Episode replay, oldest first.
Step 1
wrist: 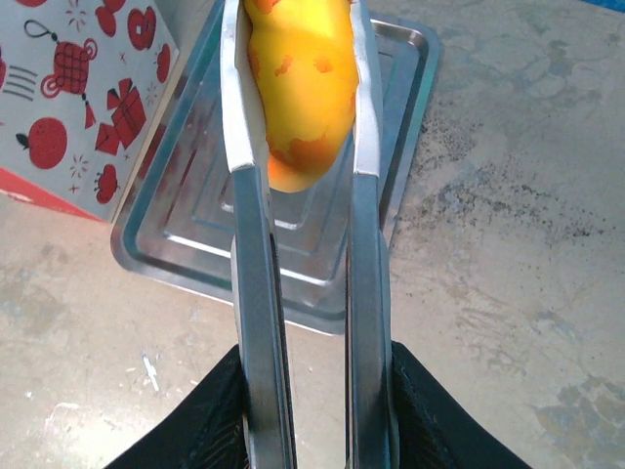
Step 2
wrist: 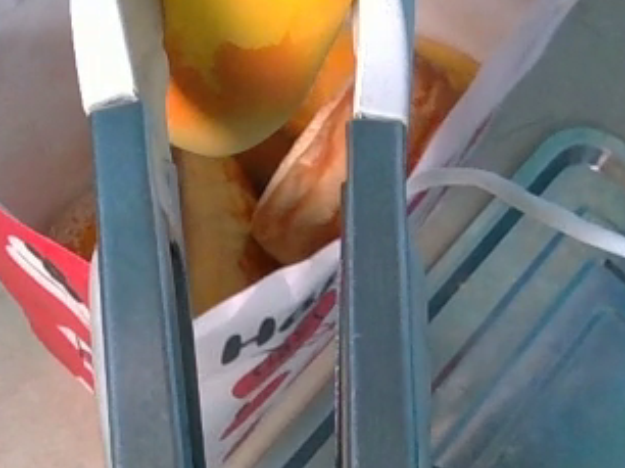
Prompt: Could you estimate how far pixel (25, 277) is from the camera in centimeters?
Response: About 26.1 cm.

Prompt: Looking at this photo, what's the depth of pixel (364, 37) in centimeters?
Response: About 9.7 cm.

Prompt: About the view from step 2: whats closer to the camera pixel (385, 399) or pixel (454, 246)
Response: Pixel (385, 399).

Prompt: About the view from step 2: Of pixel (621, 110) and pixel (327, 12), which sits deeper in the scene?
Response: Pixel (621, 110).

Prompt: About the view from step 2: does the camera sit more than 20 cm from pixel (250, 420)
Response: Yes.

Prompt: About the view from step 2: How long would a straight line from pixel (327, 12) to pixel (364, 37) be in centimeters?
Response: About 2.9 cm.

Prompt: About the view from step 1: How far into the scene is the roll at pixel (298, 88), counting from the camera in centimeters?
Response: About 11.6 cm.

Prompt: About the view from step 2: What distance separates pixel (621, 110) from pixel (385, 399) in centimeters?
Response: About 47.6 cm.

